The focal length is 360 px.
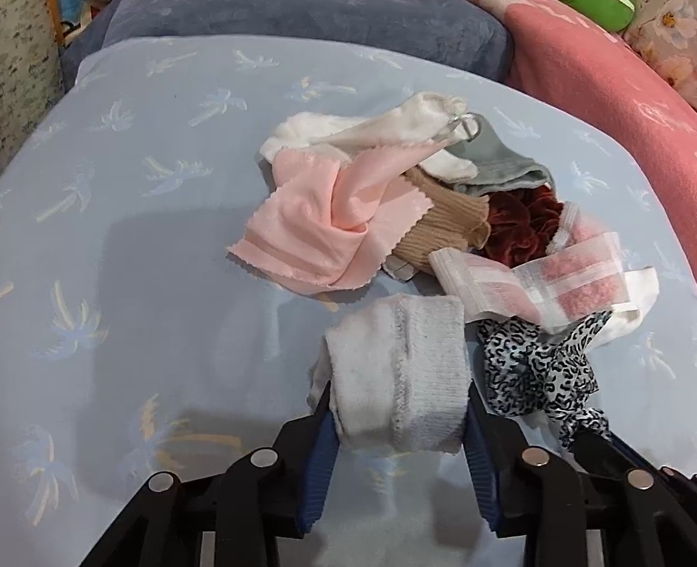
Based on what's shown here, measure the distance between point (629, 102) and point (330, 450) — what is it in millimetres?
585

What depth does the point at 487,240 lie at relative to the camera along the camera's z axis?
0.183 metres

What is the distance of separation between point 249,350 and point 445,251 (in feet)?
0.329

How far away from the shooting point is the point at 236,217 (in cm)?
18.8

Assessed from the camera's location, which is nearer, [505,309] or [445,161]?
[505,309]

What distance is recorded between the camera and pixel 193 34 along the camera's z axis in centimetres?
34.5

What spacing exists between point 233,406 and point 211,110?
20.9cm

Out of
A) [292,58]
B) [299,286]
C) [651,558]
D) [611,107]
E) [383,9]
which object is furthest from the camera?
[383,9]

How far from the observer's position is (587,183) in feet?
0.878

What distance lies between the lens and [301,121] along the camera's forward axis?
0.192 m

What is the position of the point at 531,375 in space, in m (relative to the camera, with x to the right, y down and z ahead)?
(0.086, 0.044, 0.151)

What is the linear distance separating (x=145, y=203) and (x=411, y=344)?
174 mm

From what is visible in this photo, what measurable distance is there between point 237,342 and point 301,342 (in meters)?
0.030

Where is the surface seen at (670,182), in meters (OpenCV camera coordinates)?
(0.432, -0.149, 0.329)

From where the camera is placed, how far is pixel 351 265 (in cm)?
16.0

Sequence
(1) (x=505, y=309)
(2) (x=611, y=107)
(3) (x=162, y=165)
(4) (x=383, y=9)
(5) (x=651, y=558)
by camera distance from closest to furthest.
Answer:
1. (5) (x=651, y=558)
2. (1) (x=505, y=309)
3. (3) (x=162, y=165)
4. (2) (x=611, y=107)
5. (4) (x=383, y=9)

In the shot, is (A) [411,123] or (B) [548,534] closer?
(B) [548,534]

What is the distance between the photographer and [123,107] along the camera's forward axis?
9.06 inches

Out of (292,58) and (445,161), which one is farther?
(292,58)

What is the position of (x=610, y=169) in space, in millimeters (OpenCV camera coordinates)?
(275, -128, 297)

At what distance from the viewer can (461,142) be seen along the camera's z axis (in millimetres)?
210

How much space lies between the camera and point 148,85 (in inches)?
9.76

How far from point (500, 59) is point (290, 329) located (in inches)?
27.23
